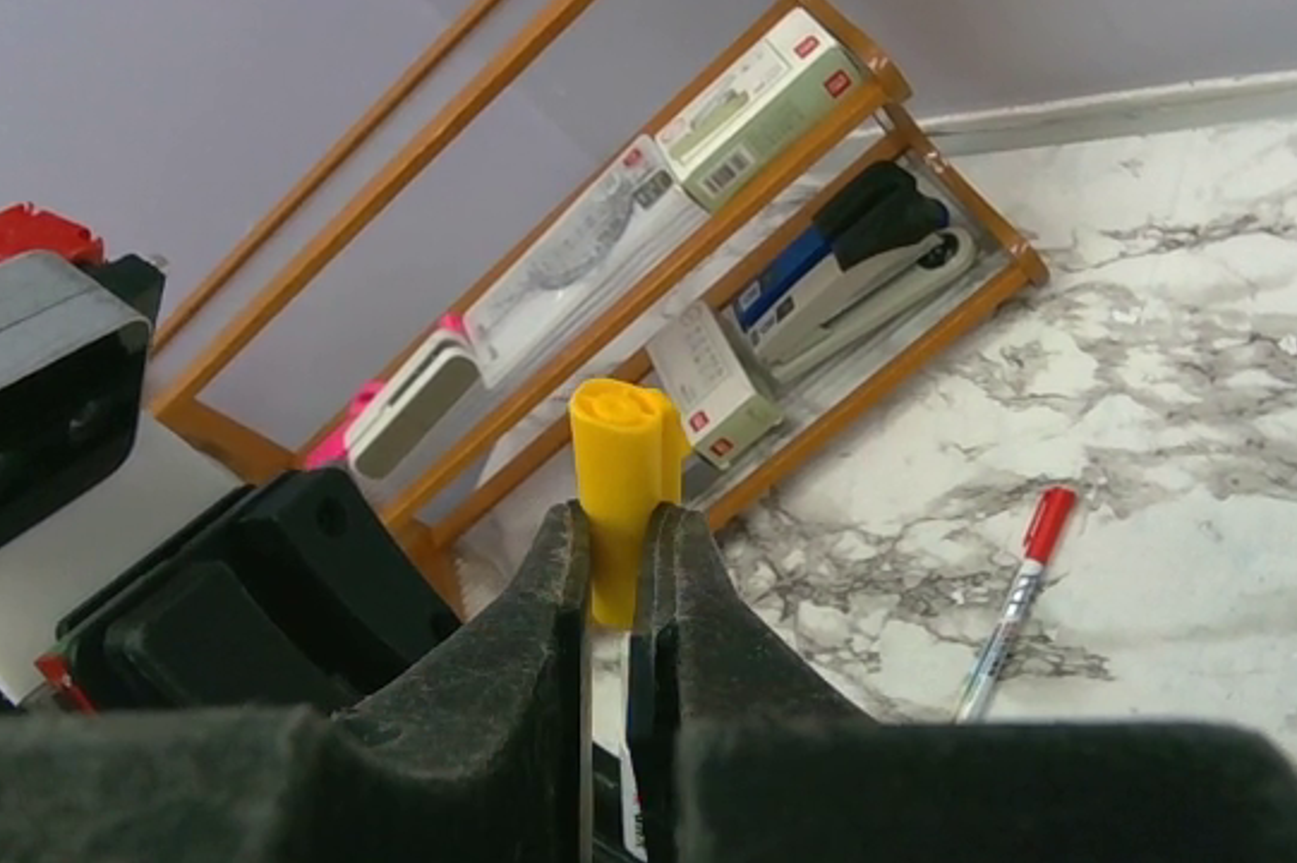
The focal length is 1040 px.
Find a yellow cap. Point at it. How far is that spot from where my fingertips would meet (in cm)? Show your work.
Where the fingertips would meet: pixel (631, 528), depth ~ 14.9 cm
Yellow cap: pixel (631, 447), depth ~ 13.2 cm
Forward = object depth - fingertip depth = 13.2 - 14.9 = -1.7 cm
Right of the fingertips ~ 0.1 cm
Down from the fingertips ~ -1.2 cm
Straight-line distance = sqrt(forward**2 + right**2 + down**2) = sqrt((-1.7)**2 + 0.1**2 + (-1.2)**2) = 2.1 cm
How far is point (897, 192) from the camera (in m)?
0.631
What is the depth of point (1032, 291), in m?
0.619
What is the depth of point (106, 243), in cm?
70.8
